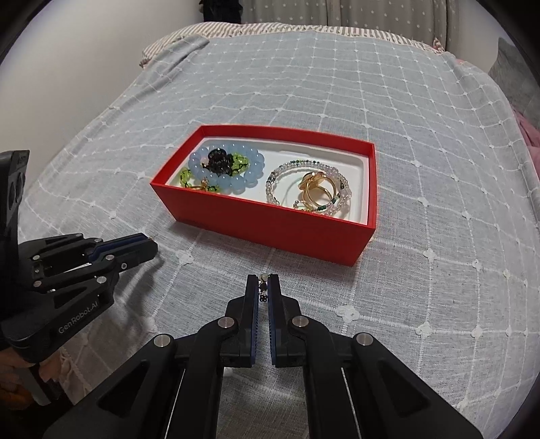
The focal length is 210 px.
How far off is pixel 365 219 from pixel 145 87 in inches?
33.71

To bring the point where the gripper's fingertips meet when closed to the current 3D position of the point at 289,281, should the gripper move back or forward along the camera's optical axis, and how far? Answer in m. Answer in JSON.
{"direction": "forward", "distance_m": 0.033}

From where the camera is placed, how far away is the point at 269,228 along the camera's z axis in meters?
0.153

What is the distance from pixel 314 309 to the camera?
5.76 inches

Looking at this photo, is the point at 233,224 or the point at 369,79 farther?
the point at 369,79

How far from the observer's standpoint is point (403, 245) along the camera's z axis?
0.165 metres

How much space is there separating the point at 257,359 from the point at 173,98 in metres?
0.617

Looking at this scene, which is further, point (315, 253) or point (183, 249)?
point (183, 249)

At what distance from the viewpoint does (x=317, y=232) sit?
0.446ft

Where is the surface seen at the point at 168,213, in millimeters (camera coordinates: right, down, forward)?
(-106, -17, 214)

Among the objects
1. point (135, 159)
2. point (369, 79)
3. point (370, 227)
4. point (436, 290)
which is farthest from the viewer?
point (369, 79)

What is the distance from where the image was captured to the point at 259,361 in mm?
128

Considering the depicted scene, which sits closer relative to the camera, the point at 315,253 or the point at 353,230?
the point at 353,230

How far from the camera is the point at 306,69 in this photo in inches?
16.78

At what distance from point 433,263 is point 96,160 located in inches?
24.01

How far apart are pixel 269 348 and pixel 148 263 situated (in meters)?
0.137

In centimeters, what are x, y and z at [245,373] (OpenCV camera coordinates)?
(-1.3, 10.4, 12.3)

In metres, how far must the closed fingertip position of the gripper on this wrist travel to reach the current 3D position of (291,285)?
0.037

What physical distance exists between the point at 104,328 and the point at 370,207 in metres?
0.263

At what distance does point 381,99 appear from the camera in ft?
1.135

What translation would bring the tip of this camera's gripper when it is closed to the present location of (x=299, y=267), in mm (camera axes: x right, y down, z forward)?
(28, -4, 38)

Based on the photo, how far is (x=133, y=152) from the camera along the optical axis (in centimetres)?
31.2

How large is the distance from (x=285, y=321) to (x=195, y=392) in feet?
0.163

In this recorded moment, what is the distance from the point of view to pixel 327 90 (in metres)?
0.369

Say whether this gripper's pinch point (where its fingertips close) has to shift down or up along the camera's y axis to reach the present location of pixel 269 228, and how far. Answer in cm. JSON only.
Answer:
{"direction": "up", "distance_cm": 3.7}

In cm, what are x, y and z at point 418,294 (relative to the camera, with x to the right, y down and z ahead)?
(13.4, 5.7, 13.7)

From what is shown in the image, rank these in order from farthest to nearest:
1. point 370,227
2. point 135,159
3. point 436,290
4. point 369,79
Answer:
point 369,79, point 135,159, point 436,290, point 370,227
